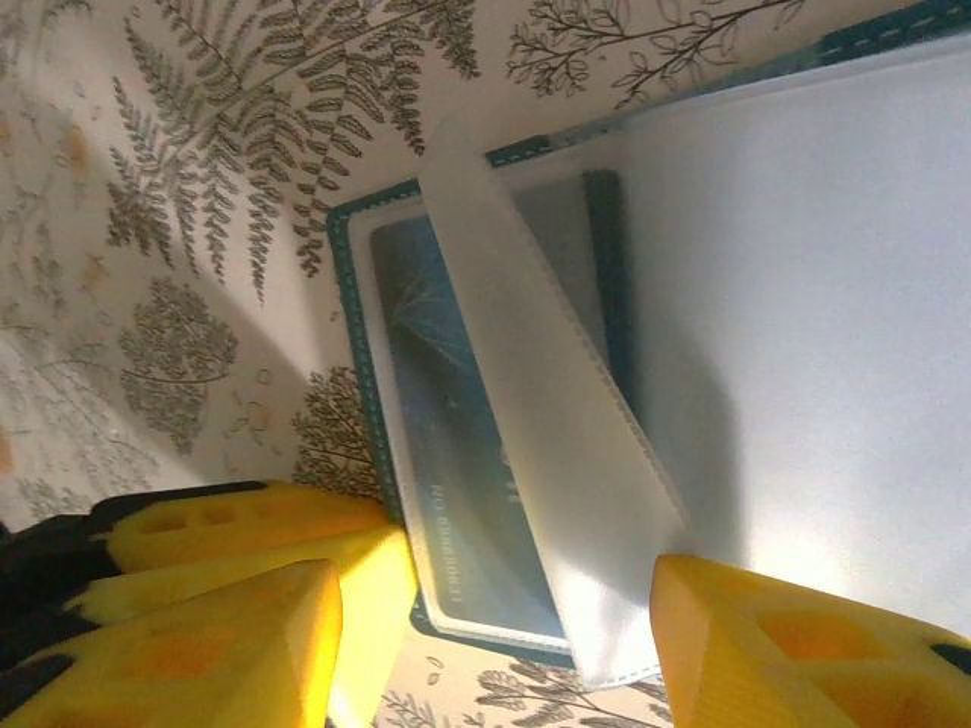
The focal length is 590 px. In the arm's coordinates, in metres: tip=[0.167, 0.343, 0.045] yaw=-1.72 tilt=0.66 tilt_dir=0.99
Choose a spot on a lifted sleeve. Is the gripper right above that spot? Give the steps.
Lifted sleeve: pixel (546, 395)
Spot straight below the gripper: (560, 538)
Offset right in the picture ≈ -0.003 m
Offset up in the picture ≈ 0.028 m
Picture right, in the arm's axes = (cos(yaw), sin(yaw)) = (cos(-1.72), sin(-1.72)) = (-0.149, -0.989)
Picture up, in the arm's axes = (-sin(yaw), cos(yaw)) = (0.989, -0.149)
Move = offset right * picture right + offset up * picture up = -0.003 * (-0.149, -0.989) + 0.028 * (0.989, -0.149) = (0.028, -0.001) m
Goal = tip + move = (0.167, 0.343) + (0.028, -0.001) = (0.195, 0.342) m
Length of the move = sqrt(0.028^2 + (-0.001)^2) = 0.028 m
Lined up (within 0.02 m)? 0.028 >= 0.02, so no
